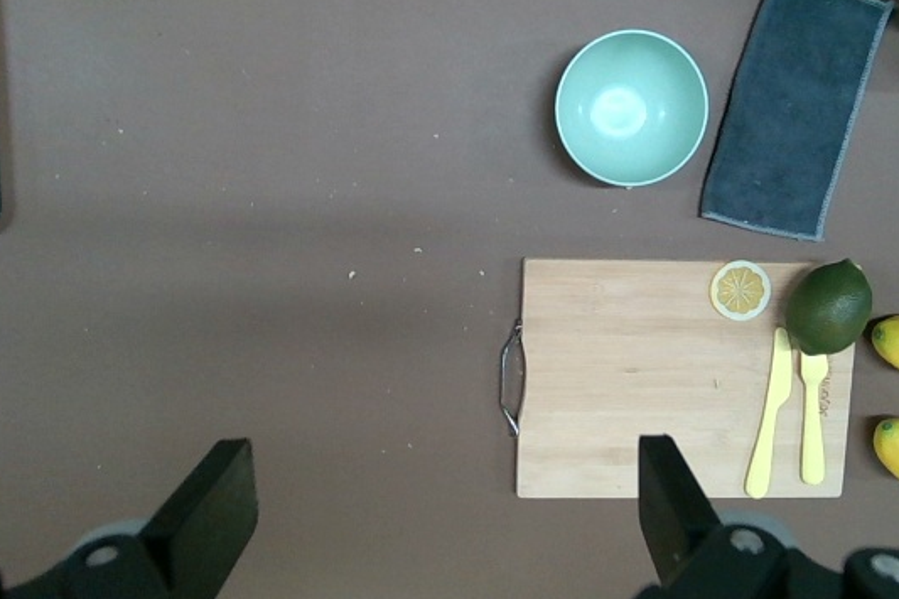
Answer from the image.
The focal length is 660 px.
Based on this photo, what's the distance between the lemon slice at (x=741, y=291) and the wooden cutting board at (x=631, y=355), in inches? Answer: 4.8 inches
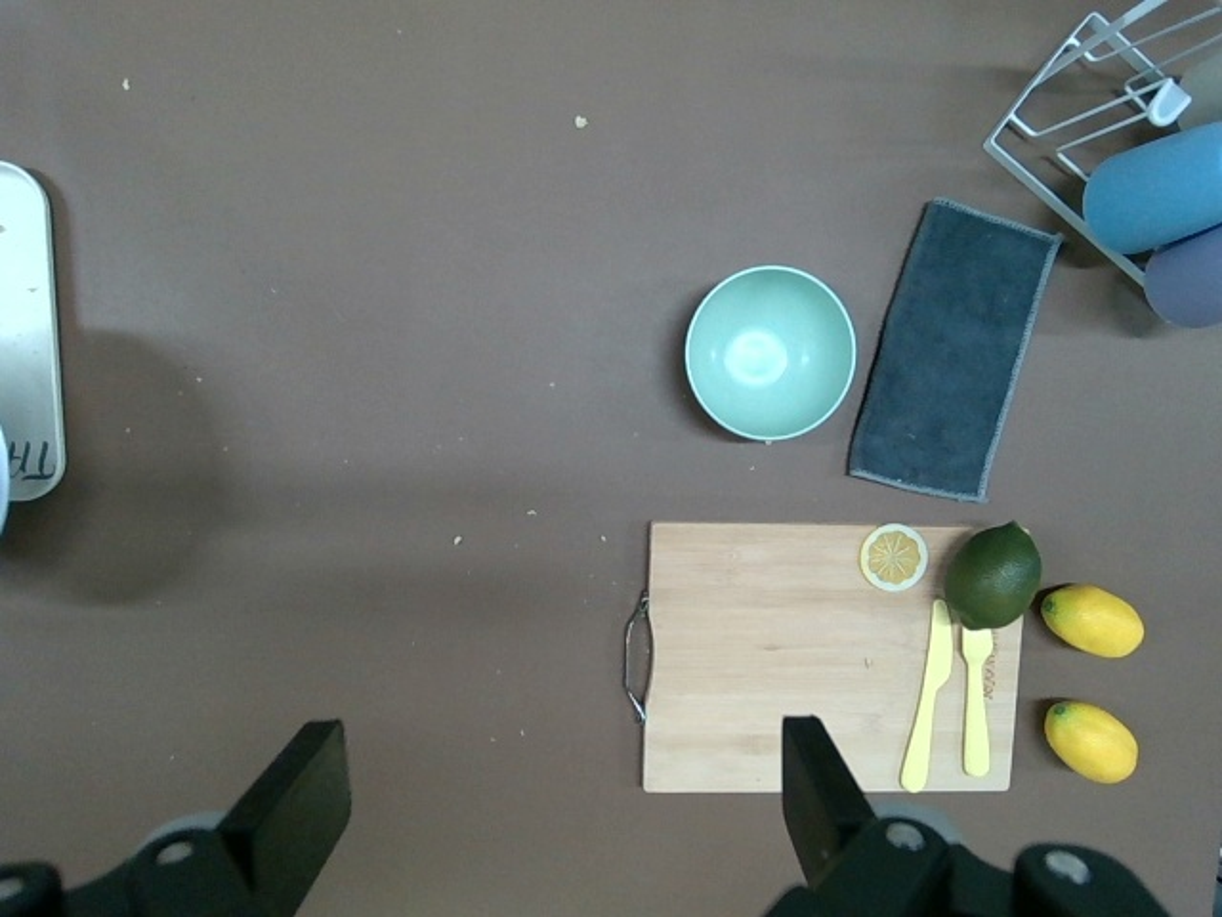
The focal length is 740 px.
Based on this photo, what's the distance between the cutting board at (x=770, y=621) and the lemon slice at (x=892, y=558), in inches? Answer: 4.6 inches
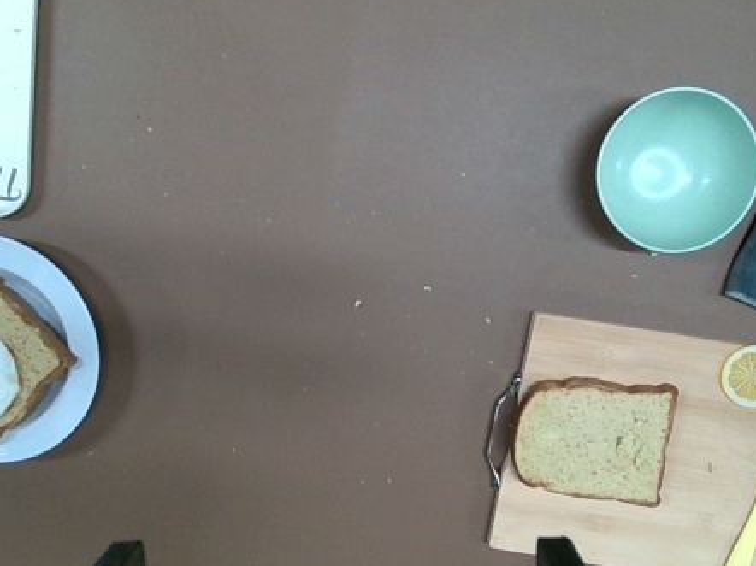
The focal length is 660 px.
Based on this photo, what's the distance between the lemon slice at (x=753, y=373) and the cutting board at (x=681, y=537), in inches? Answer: 6.8 inches
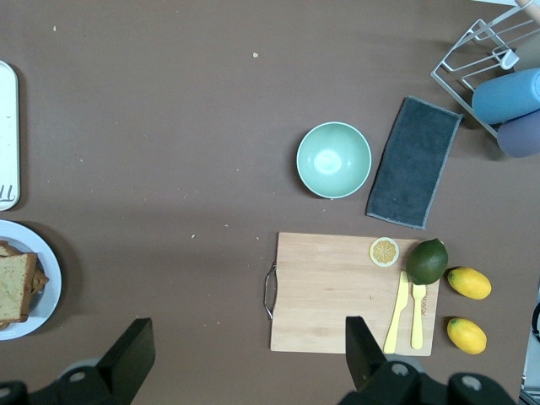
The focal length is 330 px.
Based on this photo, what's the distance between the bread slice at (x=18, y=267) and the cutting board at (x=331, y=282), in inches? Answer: 21.9 inches
